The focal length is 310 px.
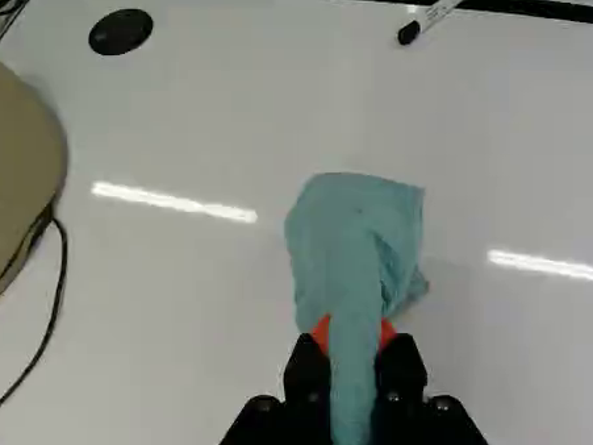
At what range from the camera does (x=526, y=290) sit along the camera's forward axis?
258 millimetres

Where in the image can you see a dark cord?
[57,300]

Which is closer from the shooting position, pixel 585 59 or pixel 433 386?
pixel 433 386

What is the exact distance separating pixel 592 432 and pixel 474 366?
10.8cm

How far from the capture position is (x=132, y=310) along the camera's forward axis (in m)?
0.325

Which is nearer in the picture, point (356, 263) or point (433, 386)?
point (356, 263)

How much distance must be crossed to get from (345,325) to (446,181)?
0.262 meters

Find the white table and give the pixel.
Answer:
(170, 353)

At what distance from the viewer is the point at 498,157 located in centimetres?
32.5

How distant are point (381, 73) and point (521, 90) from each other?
0.167 metres

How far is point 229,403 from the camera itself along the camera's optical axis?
26.7 centimetres

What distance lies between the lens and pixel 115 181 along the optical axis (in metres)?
0.399

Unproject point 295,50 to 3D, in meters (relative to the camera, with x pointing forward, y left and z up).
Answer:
(0.442, -0.002, 0.215)

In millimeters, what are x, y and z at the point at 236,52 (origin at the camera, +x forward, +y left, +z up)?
(458, 73, 214)

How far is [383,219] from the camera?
15.3 centimetres

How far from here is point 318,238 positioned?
0.513ft

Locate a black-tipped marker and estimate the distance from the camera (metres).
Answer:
(434,16), 0.420 metres

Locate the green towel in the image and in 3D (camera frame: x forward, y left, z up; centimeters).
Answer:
(355, 237), at (14.5, -2.7, -0.7)

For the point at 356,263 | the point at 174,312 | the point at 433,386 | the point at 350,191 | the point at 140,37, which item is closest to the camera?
the point at 356,263

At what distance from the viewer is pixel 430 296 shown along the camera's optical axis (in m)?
0.273

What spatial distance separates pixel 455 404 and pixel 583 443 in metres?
0.223
